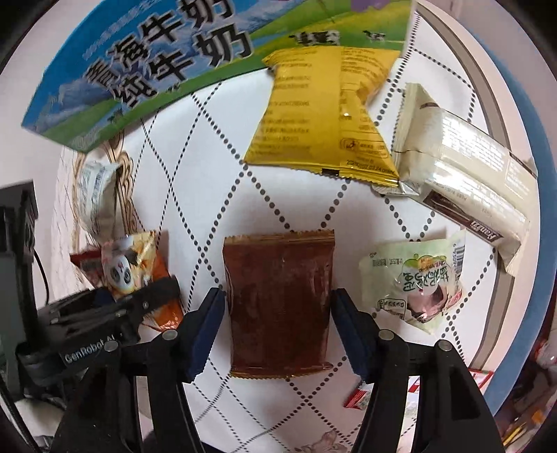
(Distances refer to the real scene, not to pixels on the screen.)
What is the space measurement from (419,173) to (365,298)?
0.236 feet

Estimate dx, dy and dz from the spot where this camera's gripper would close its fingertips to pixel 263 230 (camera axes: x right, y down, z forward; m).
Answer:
(-0.007, -0.040, -0.004)

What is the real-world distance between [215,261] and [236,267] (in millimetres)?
37

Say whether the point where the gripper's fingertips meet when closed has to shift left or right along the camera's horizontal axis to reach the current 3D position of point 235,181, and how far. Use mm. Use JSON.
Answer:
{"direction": "left", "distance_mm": 25}

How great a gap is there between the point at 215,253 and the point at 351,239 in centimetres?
8.3

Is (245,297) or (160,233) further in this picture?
(160,233)

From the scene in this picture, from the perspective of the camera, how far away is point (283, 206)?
122 millimetres

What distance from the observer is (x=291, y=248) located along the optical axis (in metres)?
0.102

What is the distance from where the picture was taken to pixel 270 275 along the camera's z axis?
0.102 metres

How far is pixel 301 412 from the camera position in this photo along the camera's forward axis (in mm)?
126

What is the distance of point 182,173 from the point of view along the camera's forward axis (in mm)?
142

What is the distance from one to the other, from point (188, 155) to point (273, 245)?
0.097 metres

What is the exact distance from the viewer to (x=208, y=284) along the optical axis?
0.138 meters

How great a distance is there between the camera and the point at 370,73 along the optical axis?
0.085 m

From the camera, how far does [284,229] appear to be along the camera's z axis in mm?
122

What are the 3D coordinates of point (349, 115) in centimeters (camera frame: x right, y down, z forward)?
(3.8, -6.2, 9.2)

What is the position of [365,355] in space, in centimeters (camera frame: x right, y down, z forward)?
(3.2, 4.2, 6.3)

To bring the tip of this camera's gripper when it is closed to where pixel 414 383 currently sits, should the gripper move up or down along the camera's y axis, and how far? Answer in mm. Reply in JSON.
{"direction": "down", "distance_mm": 66}

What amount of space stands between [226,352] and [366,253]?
12.0 centimetres

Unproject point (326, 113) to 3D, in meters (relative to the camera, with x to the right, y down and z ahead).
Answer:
(0.027, -0.064, 0.096)

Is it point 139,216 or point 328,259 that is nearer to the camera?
point 328,259

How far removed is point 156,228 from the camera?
15.1cm

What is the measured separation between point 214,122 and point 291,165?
0.229ft

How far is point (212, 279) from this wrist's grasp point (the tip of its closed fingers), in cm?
4.4
